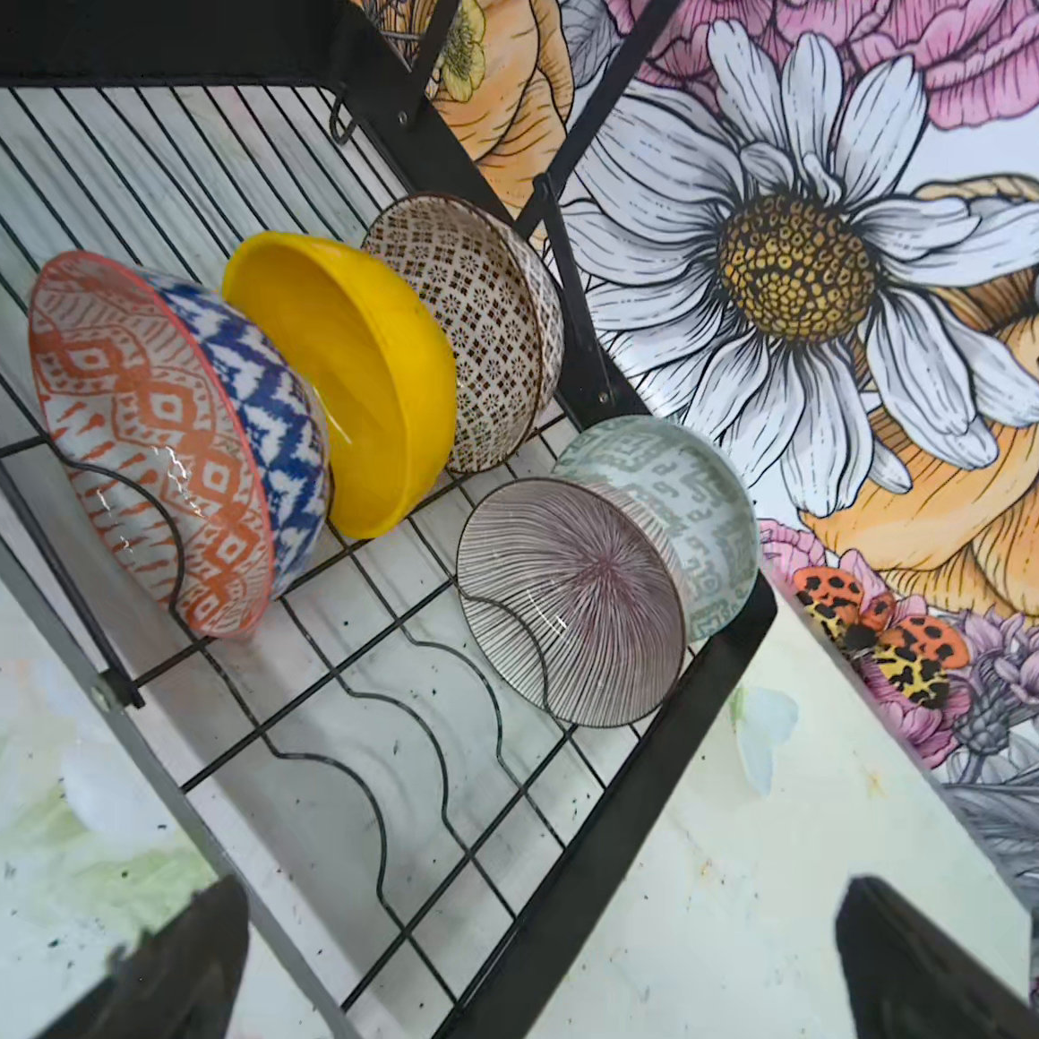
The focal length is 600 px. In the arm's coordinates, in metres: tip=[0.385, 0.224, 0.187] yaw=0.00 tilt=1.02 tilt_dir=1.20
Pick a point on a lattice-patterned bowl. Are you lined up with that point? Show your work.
Lattice-patterned bowl: pixel (476, 274)
Going straight down, the gripper lands at: (302, 901)
Error right in the image ≈ 0.015 m
Error up in the image ≈ 0.225 m
Image right, in the arm's axes = (cos(yaw), sin(yaw)) = (cos(0.00), sin(0.00)) = (1.000, 0.000)
Image up, in the arm's axes = (-sin(yaw), cos(yaw)) = (0.000, 1.000)
Move = error right × image right + error up × image up = 0.015 × (1.000, 0.000) + 0.225 × (0.000, 1.000) = (0.015, 0.225) m
Goal = tip + move = (0.385, 0.224) + (0.015, 0.225) = (0.400, 0.449) m
Distance to move = √(0.015² + 0.225²) = 0.225 m
Lined up (within 0.02 m)? 0.225 ≥ 0.02, so no
